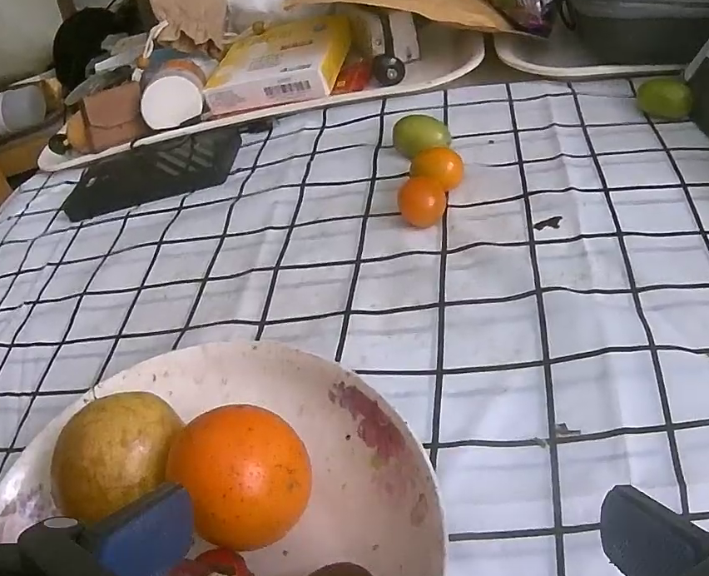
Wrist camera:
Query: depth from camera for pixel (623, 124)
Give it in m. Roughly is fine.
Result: 0.38 m.
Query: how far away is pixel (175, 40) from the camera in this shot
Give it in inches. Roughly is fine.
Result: 20 in.
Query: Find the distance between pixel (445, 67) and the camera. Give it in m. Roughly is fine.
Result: 0.48 m.
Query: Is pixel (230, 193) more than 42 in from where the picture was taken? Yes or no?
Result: No.
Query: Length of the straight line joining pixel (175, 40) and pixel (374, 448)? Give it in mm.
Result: 428 mm.
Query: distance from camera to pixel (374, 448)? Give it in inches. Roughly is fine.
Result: 9 in.
